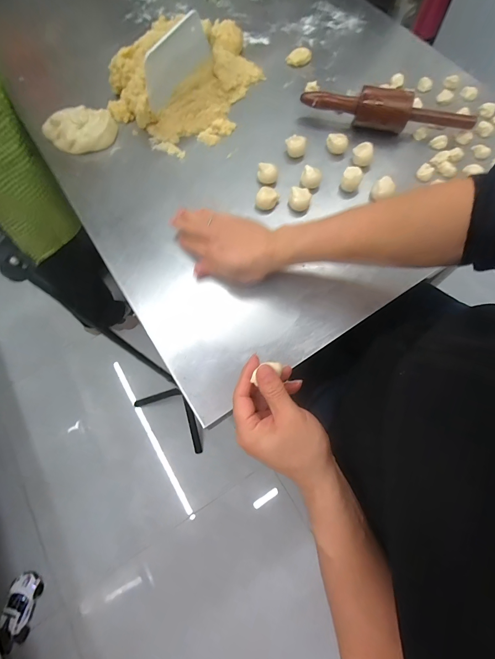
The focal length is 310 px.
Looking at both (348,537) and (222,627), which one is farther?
(222,627)

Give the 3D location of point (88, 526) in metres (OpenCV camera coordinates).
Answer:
(-0.593, 0.739, 1.177)

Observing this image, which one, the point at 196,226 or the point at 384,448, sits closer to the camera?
the point at 384,448

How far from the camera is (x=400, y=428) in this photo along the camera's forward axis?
0.433 m

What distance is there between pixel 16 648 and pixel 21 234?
119.9 cm

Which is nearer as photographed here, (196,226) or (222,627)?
(196,226)

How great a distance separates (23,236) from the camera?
739 mm

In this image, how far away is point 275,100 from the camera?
629 mm

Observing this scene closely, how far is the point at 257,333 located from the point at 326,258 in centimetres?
14.1

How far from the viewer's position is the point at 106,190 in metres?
0.564

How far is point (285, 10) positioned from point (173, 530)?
5.609 ft

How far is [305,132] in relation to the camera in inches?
23.73

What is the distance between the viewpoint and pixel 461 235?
330mm

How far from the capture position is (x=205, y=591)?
112.6cm

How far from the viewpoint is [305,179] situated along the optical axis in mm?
535

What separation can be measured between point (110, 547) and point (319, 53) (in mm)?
1628

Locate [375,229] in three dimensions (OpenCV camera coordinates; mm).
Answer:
(147, -115, 359)

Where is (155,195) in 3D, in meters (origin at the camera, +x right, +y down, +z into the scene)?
(-0.162, -0.237, 0.558)

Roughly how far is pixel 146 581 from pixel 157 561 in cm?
7.0

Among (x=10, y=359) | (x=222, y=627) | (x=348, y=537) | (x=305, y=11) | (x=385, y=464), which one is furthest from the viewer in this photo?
(x=10, y=359)

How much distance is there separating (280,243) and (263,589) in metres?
1.301

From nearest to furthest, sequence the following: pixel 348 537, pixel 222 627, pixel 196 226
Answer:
pixel 348 537, pixel 196 226, pixel 222 627

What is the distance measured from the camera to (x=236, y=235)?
443mm
